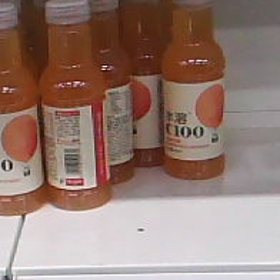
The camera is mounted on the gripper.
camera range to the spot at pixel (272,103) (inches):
34.8
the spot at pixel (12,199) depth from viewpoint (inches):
26.0
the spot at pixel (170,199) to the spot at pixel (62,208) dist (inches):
4.2
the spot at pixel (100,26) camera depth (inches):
26.8
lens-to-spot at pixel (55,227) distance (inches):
25.3
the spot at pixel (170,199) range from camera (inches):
27.3
